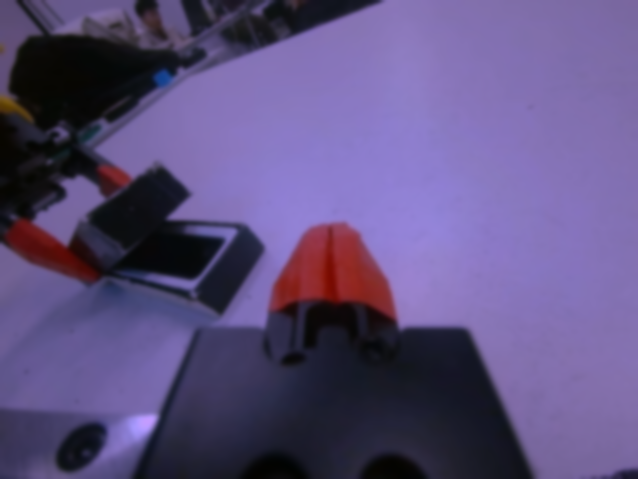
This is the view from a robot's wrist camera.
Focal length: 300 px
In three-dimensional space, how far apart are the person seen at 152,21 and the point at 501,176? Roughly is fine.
295 cm
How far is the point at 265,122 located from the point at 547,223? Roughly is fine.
30 cm
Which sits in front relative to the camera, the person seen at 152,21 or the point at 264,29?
the person seen at 152,21
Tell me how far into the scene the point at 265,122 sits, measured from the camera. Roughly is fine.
33 cm
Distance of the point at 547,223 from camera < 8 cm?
no
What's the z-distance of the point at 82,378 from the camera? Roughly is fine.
16 cm
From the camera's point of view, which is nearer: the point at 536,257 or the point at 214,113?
the point at 536,257
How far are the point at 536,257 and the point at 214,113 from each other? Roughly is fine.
46 cm
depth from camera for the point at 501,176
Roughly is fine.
14 cm
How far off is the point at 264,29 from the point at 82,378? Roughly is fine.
307 cm
